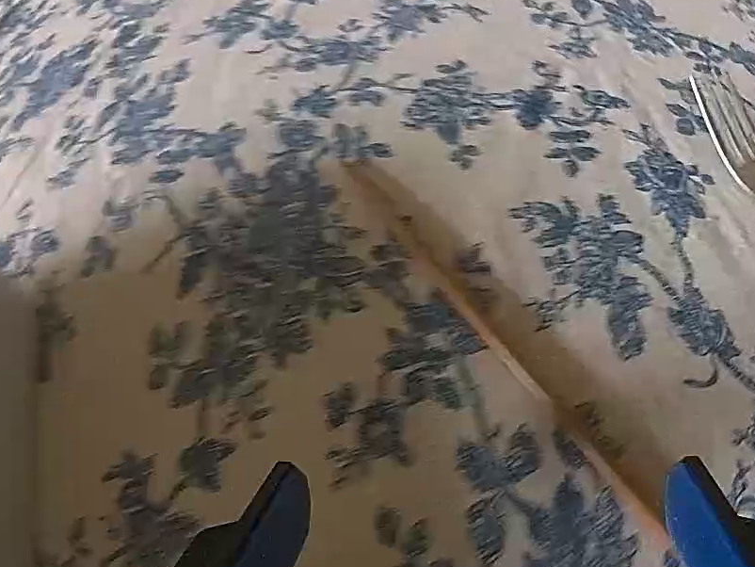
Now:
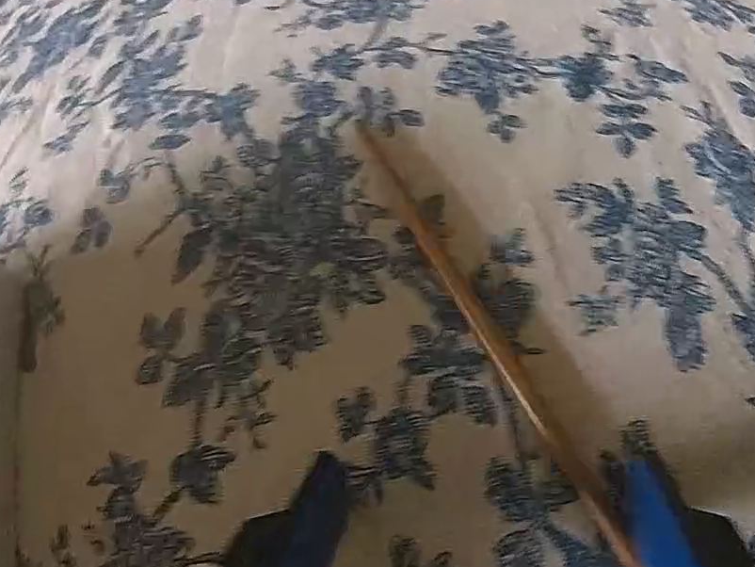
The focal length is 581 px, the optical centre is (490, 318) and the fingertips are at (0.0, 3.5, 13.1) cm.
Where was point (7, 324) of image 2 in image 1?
[22, 342]
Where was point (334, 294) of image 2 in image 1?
[319, 304]
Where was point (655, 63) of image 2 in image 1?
[599, 92]
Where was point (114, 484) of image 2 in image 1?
[127, 478]
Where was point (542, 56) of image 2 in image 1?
[497, 90]
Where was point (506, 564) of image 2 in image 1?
[476, 528]
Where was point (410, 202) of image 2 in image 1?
[384, 223]
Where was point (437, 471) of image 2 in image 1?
[413, 451]
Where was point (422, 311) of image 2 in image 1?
[396, 316]
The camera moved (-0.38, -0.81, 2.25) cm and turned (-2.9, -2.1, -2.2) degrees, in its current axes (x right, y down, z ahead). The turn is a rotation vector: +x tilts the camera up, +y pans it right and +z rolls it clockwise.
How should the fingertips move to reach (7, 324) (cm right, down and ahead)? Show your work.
Match in image 1: (22, 342)
Lens distortion: too large to triangulate
Depth by eye: about 13.2 cm
Right of the camera: about -14.8 cm
Down from the camera: about 0.2 cm
Offset = (right, down, depth) - fingertips = (-14.8, 0.2, 13.2) - (0.0, 3.5, 13.1) = (-14.8, -3.3, 0.1) cm
Between the fingers? no
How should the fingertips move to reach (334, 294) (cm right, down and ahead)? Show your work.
Match in image 1: (319, 304)
Lens distortion: small
Without the rotation = (319, 304) rotated by (2.9, 2.1, 2.2) degrees = (343, 269)
Parallax in y = 269 - 294 = -25 px
Pixels from centre = 269 - 318 = -49 px
Depth = (focal length * move down - pixels from centre * move ahead) / parallax = (581 * (-0.81) - (-49) * 2.25) / (-25) = (-470.61 - (-110.25)) / (-25) = -360.36 / (-25) = 14.4 cm
Right of the camera = (x - centre x) * depth / focal length = (334 - 490) * 14.4 / 581 = -3.9 cm
Down from the camera = (y - centre y) * depth / focal length = (294 - 318) * 14.4 / 581 = -0.6 cm
Offset = (right, down, depth) - fingertips = (-3.9, -0.6, 14.4) - (0.0, 3.5, 13.1) = (-3.9, -4.1, 1.3) cm
Between the fingers? no
